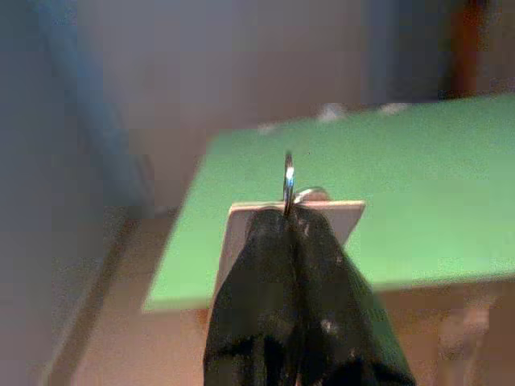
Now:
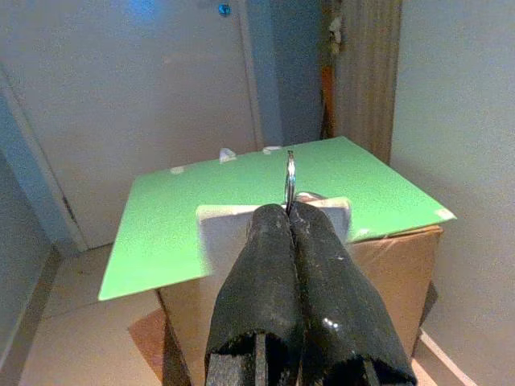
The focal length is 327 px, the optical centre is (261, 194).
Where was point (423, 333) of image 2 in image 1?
out of view
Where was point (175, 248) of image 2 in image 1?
hidden
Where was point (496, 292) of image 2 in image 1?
out of view
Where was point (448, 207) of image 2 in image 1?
out of view
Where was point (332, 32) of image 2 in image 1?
out of view
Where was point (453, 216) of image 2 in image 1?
out of view
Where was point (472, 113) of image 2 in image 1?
out of view
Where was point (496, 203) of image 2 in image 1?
out of view
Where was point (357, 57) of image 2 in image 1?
out of view
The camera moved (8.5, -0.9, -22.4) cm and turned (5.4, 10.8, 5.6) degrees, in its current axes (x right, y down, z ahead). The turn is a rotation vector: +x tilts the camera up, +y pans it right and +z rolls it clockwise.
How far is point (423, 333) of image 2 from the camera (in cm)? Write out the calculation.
Match in image 1: out of view, so can't triangulate
Depth ≈ 82.2 cm
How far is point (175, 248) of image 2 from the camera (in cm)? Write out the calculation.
Match in image 1: hidden, so can't triangulate
Depth ≈ 56.9 cm
